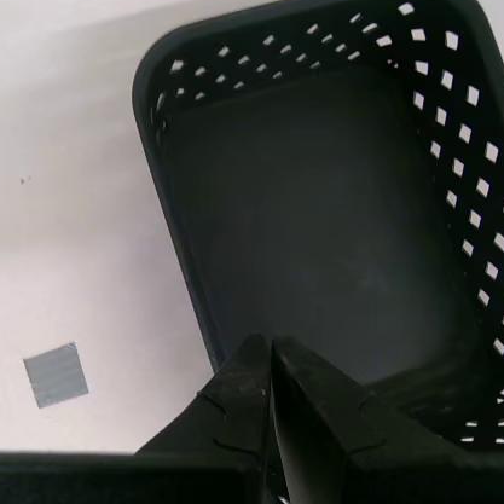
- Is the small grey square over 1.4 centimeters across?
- Yes
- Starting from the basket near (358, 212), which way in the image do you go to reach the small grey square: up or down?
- Down
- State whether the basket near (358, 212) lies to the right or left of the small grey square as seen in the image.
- Right
